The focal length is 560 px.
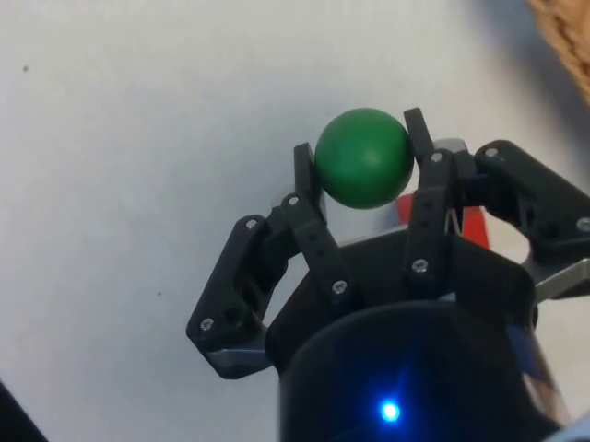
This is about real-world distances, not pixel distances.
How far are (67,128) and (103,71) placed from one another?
4.9cm

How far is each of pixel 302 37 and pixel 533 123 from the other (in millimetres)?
156

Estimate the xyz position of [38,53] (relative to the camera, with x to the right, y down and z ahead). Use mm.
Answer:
(-160, -110, 350)

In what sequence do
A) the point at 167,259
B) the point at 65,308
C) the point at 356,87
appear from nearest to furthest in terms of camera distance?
the point at 356,87, the point at 167,259, the point at 65,308

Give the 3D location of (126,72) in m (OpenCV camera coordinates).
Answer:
(-0.106, -0.099, 0.353)

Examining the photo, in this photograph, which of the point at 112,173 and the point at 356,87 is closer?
the point at 356,87

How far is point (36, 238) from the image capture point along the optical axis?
42.1 centimetres

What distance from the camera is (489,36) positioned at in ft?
1.090

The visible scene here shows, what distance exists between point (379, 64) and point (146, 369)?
32.0 cm

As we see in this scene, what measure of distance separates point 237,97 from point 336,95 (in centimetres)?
6.3

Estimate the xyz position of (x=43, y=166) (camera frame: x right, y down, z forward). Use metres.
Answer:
(-0.175, -0.045, 0.390)

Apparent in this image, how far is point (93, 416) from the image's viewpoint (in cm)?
52.2

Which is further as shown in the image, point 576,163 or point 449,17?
point 576,163

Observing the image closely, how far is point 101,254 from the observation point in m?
0.426

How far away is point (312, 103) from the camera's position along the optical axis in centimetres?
35.8

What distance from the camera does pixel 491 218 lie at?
15.62 inches

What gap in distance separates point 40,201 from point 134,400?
20.6cm

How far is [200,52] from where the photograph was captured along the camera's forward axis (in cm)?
34.4

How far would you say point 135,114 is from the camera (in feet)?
1.205

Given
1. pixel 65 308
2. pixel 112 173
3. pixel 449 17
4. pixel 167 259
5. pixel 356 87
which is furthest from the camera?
pixel 65 308

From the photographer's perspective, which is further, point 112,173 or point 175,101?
point 112,173

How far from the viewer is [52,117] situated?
37.1 centimetres

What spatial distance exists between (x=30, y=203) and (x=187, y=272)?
121 millimetres
